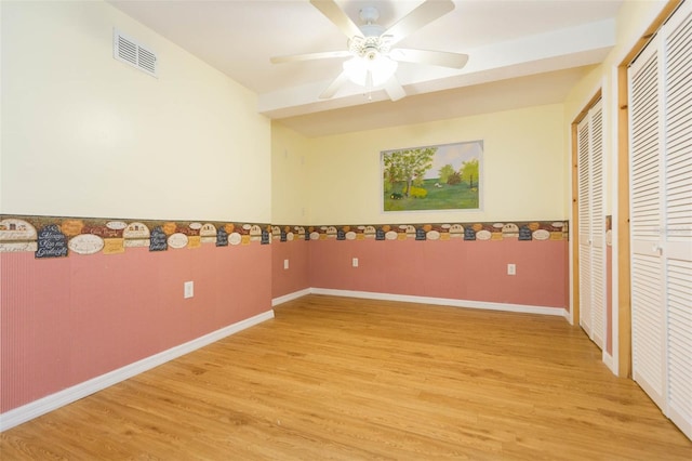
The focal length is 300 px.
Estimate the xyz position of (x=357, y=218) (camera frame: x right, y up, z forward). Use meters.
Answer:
(0.16, 0.18, 4.37)

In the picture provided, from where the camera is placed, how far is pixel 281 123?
3980mm

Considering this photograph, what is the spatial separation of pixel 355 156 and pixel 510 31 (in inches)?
97.0

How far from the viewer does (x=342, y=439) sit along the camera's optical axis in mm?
1392

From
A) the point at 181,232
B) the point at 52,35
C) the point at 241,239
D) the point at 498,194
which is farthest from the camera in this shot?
the point at 498,194

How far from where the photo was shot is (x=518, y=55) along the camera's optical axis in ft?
7.34

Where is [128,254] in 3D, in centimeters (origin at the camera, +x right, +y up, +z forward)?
(-143, -16, 200)

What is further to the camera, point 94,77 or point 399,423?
point 94,77

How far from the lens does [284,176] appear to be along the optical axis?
4.13 meters

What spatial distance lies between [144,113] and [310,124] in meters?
2.21

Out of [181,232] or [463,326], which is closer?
[181,232]

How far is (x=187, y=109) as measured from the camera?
7.92 feet

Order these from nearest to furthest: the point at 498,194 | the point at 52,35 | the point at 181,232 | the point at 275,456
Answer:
the point at 275,456, the point at 52,35, the point at 181,232, the point at 498,194

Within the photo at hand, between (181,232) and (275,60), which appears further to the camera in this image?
(181,232)

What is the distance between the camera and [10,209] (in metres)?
1.48

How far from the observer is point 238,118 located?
2.91 m

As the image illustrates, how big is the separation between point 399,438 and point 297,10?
245 cm

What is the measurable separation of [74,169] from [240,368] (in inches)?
62.5

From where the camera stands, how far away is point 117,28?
6.35 ft

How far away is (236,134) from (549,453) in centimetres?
309

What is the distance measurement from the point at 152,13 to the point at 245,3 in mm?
644

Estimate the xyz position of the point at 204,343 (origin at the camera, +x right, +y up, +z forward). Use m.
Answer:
(-1.18, -0.95, 2.55)

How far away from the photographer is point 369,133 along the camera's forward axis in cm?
426
